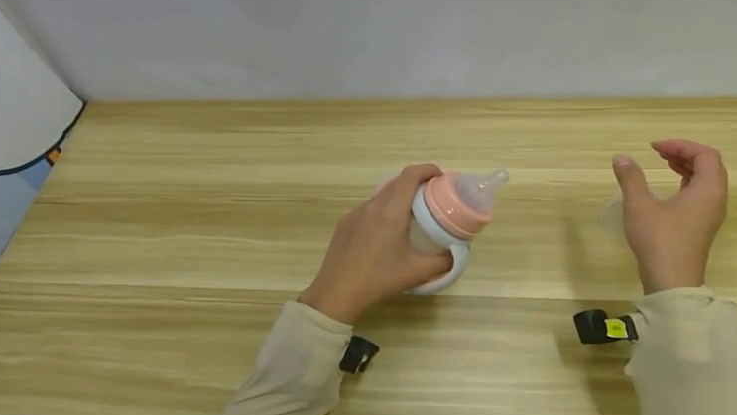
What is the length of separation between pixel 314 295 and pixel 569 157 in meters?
0.365

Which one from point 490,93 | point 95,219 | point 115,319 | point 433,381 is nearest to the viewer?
point 433,381

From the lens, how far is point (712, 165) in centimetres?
41.2

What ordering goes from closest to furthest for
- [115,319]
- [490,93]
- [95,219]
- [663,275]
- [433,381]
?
[663,275]
[433,381]
[115,319]
[95,219]
[490,93]

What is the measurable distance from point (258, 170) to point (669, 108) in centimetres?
51.9

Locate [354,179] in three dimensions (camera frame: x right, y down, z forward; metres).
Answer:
(-0.017, -0.037, 0.603)

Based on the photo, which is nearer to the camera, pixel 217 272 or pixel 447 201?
pixel 447 201

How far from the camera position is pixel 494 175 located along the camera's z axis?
394mm

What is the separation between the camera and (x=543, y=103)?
2.138 ft

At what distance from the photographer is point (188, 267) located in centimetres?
54.9

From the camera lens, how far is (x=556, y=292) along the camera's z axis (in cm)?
51.1

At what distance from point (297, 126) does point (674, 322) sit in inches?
18.54

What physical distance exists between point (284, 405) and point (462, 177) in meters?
0.226

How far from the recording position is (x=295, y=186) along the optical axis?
60.3 centimetres

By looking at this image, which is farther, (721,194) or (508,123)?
(508,123)

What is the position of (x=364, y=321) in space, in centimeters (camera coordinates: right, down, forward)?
(-0.5, 12.3, 50.9)

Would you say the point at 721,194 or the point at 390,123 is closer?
the point at 721,194

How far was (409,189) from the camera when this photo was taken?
40.8cm

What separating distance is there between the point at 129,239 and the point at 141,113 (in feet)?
0.722

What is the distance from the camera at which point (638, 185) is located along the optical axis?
1.365 feet

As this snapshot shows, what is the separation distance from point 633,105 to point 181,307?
0.597m

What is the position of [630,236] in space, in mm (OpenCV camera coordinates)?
(209, 25, 411)

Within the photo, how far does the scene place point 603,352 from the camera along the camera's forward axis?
1.571ft
